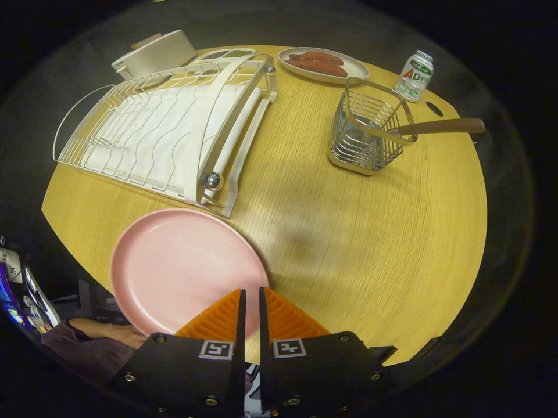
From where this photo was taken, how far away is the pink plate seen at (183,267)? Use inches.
~7.4 in
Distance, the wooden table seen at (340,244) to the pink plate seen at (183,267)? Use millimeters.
~180 mm
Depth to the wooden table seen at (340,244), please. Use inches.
~7.9 in
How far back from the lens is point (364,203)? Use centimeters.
~21.5 cm
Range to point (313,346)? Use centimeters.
~6.2 cm
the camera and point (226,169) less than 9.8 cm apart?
no
